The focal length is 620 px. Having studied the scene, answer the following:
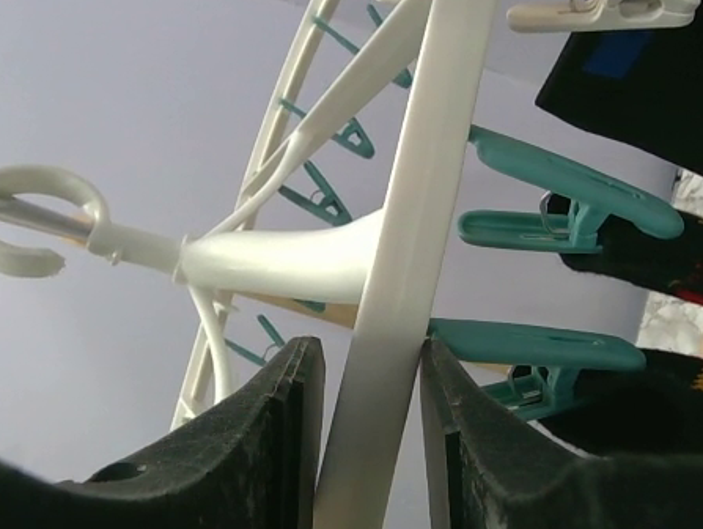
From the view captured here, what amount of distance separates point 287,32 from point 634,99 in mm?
589

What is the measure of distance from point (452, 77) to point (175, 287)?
63.2 centimetres

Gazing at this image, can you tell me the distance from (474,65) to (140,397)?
2.179 feet

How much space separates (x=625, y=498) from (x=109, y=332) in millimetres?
746

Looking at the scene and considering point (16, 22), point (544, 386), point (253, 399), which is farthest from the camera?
point (16, 22)

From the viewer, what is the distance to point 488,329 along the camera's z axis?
15.6cm

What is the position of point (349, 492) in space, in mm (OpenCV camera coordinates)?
(0, 47, 127)

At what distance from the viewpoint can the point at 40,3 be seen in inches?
28.71

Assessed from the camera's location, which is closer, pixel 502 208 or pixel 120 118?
pixel 120 118

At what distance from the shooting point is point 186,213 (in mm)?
728

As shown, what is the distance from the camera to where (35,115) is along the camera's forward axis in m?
0.722

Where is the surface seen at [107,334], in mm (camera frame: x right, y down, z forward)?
(-275, 80, 715)

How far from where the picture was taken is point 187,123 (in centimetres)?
73.5

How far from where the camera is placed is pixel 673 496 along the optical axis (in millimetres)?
30

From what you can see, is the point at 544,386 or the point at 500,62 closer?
the point at 544,386

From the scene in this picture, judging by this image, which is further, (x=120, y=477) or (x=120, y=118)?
(x=120, y=118)

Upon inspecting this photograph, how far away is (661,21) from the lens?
0.600 feet

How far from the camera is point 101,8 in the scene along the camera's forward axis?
735mm

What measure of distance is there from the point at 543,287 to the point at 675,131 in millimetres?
544

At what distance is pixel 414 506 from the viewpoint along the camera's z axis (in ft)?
2.420

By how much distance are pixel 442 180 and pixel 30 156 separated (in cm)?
70.4

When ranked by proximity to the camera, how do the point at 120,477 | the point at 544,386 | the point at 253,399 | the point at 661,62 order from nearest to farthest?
the point at 120,477
the point at 253,399
the point at 544,386
the point at 661,62

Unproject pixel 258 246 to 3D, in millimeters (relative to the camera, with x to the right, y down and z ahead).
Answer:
(-35, -7, 241)
